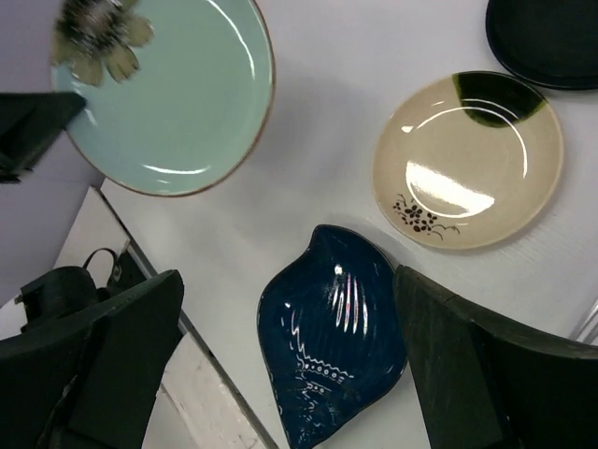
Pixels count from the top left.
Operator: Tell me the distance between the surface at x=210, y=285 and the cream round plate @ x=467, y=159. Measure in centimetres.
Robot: 33.3 centimetres
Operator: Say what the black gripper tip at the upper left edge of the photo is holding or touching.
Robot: It is at the edge of a pale teal plate.
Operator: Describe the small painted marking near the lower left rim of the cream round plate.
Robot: a small dark floral sprig
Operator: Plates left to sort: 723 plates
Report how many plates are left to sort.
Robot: There are 723 plates left to sort.
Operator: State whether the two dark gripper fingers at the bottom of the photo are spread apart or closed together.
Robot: The two fingers are spread apart.
